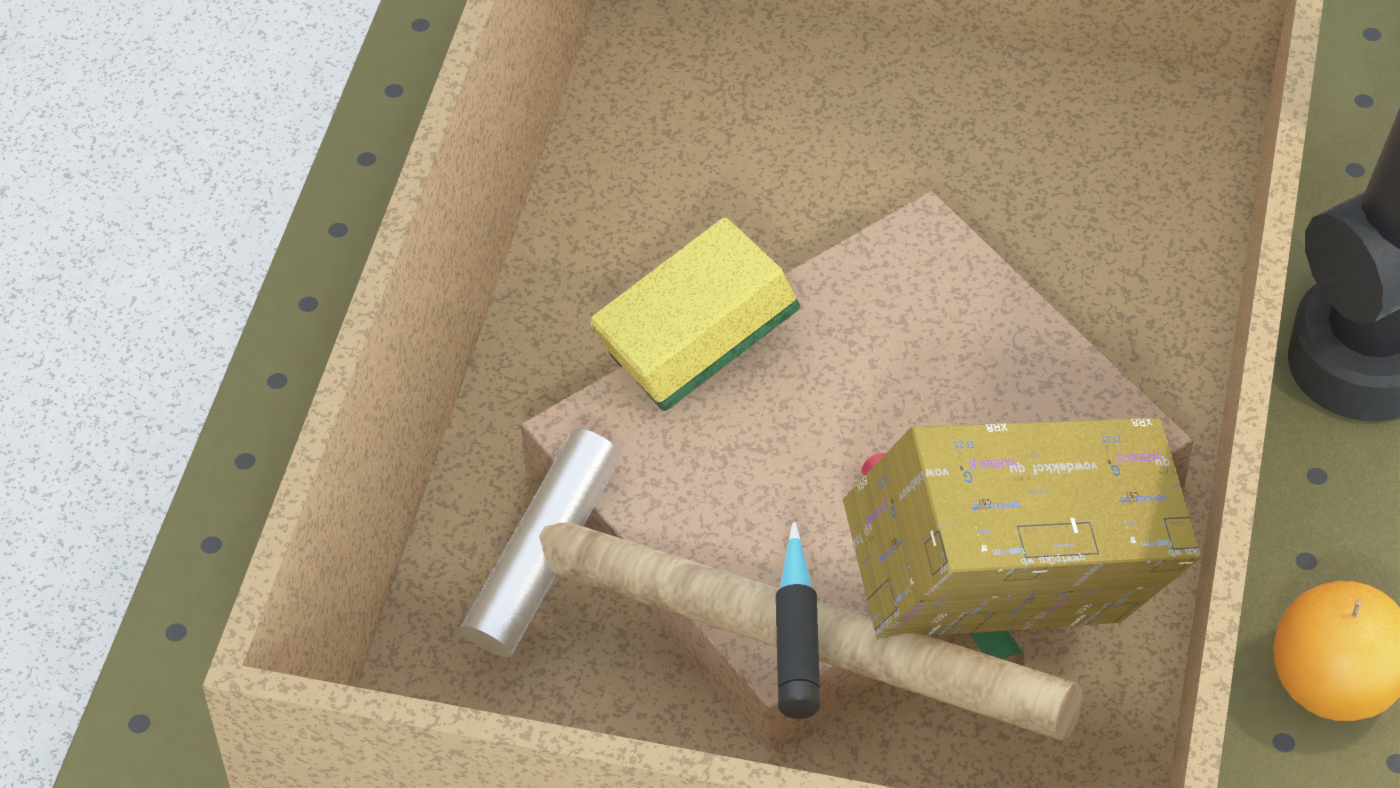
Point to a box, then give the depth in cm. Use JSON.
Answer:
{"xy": [1019, 526], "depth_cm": 123.2}

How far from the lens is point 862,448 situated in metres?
1.406

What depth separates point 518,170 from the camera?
152.8cm

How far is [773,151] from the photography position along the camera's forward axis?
1.577m

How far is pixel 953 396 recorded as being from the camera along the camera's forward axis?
142.4cm

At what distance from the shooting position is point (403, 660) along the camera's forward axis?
1381 millimetres

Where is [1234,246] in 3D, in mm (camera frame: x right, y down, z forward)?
(278, -77, 1531)

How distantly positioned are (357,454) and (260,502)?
0.154 m

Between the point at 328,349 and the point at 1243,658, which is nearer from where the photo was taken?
the point at 1243,658

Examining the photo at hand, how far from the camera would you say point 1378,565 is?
1411 mm

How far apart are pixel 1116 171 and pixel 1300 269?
11.2 centimetres

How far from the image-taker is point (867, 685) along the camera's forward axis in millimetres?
1365

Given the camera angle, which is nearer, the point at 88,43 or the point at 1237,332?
the point at 1237,332

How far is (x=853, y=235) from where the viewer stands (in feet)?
4.884

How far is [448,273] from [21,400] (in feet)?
3.407

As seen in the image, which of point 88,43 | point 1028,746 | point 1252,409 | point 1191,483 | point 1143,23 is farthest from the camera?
point 88,43

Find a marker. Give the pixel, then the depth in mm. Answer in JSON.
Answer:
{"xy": [797, 636], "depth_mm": 1264}

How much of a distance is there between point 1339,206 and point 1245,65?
22.0 cm

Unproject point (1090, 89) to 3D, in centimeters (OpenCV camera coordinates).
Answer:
(21.2, -16.5, 160.2)
